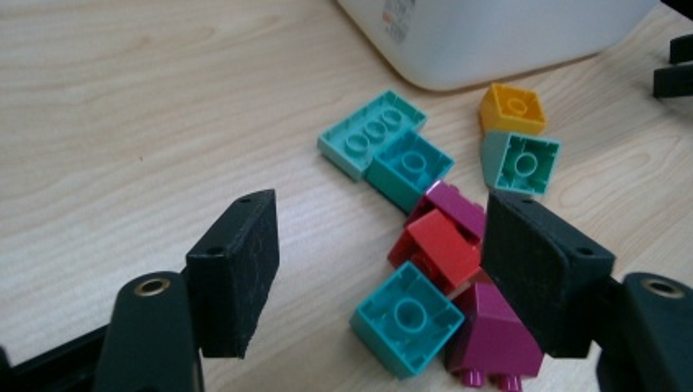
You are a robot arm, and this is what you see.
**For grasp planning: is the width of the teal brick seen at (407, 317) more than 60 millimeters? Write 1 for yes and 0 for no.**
0

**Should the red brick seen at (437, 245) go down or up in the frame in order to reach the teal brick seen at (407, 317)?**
down

